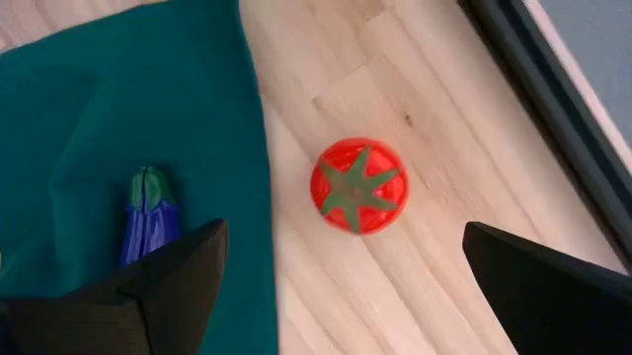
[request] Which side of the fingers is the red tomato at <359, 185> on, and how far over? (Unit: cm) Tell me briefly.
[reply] Roughly 1.3 cm right for the red tomato at <359, 185>.
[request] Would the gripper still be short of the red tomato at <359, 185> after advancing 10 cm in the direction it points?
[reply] No
